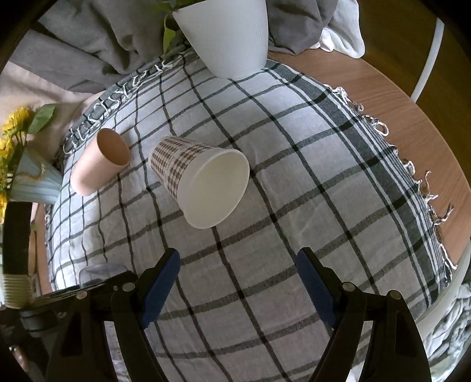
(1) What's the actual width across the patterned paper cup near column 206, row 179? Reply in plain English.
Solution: Somewhere near 84 mm.
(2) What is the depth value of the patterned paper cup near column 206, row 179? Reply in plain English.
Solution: It's 136 mm away.
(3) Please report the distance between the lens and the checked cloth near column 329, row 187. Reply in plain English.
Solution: Around 165 mm.
